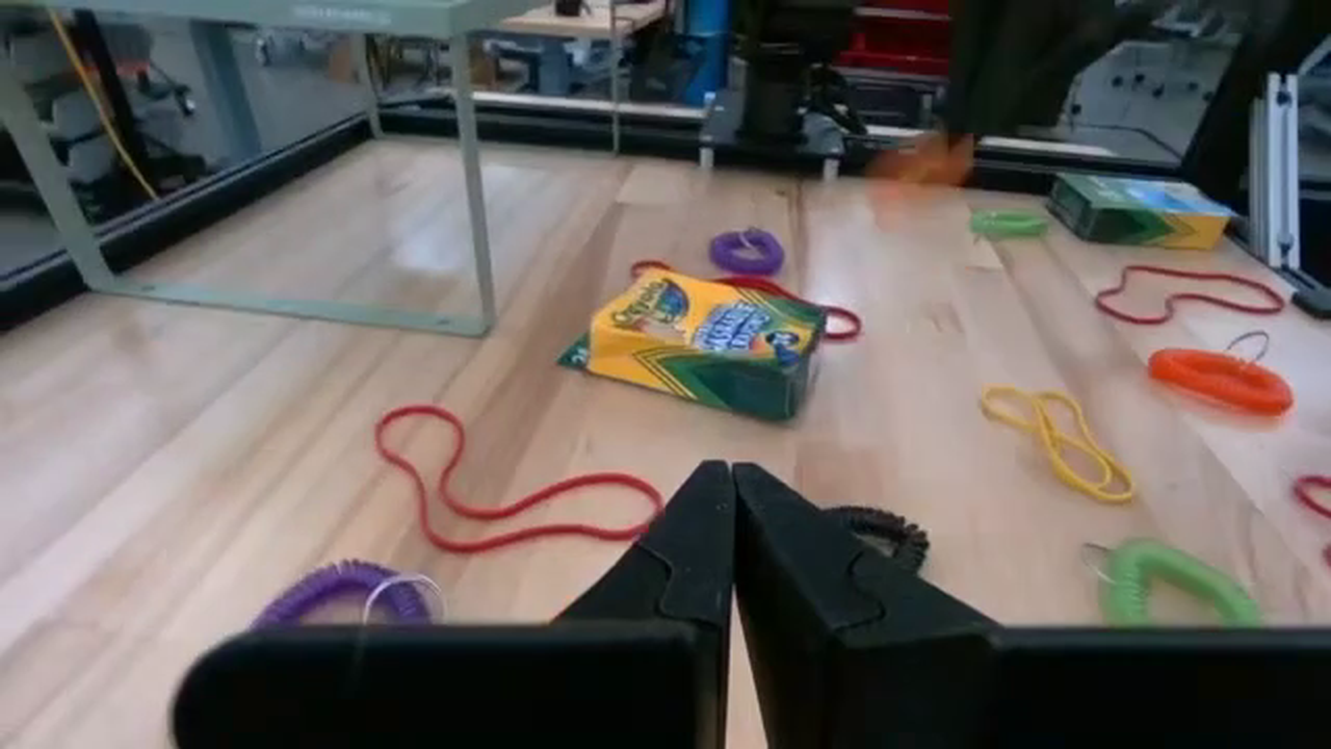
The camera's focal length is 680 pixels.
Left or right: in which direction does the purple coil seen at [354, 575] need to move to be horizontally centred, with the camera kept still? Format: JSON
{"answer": "right"}
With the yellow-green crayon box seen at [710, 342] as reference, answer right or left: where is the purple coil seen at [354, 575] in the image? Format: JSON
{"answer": "left"}
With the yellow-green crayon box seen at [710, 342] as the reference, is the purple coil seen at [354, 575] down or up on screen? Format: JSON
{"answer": "down"}
